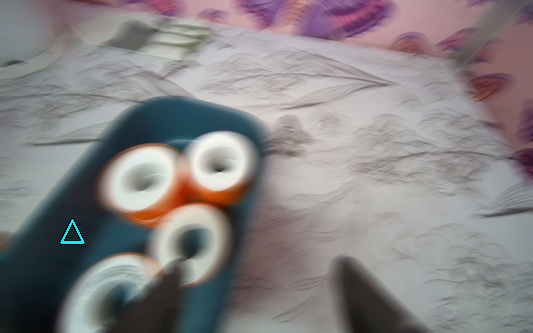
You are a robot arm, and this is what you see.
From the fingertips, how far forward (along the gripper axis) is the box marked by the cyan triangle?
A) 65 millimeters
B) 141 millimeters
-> A)
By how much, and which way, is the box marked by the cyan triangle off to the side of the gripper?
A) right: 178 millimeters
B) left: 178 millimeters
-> B)
